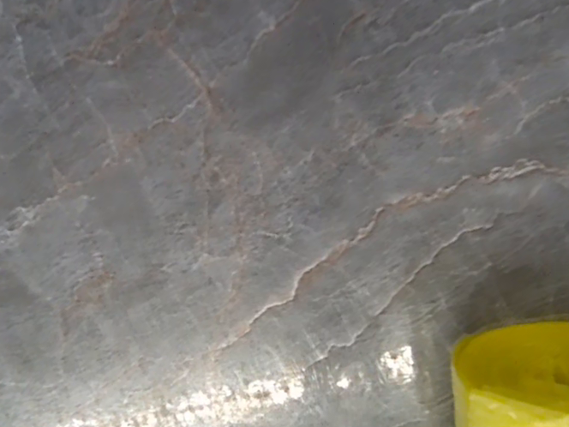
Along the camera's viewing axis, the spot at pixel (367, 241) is 16.1 cm out.
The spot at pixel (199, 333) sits 16.6 cm from the camera.
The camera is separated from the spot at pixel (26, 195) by 15.6 cm.
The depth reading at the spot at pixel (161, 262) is 16.1 cm.
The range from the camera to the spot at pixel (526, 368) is 14.0 cm.
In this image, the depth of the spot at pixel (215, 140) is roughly 15.4 cm.
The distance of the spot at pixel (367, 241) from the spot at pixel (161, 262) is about 5.7 cm.
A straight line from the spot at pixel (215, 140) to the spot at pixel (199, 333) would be 5.2 cm long.
